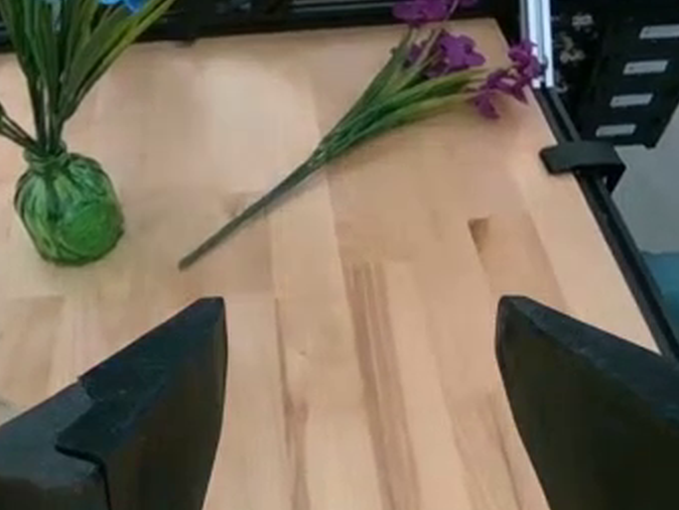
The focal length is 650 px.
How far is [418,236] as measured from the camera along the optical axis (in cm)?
46.3

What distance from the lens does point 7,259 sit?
443mm

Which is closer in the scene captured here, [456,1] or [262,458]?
[262,458]

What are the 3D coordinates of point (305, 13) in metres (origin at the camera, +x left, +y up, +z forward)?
(0.033, 0.228, 0.603)

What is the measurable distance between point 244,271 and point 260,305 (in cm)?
3.0

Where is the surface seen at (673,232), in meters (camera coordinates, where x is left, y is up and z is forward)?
(-0.759, 0.052, 1.525)

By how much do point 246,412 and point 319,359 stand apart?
0.054 metres

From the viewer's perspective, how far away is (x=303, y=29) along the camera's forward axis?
0.612 metres

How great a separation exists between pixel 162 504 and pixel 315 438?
307 millimetres

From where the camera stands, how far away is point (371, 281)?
43.9cm

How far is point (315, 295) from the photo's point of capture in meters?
0.431

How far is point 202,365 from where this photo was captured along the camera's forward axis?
0.088 meters

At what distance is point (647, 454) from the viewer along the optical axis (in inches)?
2.74

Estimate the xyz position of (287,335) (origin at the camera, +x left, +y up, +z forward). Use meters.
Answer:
(0.034, -0.050, 0.412)

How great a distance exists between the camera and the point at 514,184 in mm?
497

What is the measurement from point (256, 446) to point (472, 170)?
26.5 cm

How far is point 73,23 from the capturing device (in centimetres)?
32.1

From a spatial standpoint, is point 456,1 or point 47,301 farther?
point 456,1

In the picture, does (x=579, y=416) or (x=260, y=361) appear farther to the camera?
(x=260, y=361)

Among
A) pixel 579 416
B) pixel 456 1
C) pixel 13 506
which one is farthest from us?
pixel 456 1

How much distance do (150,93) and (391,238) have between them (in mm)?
255

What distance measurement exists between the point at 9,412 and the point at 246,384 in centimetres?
14.0

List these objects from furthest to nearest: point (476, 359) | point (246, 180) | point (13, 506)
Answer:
point (246, 180) → point (476, 359) → point (13, 506)
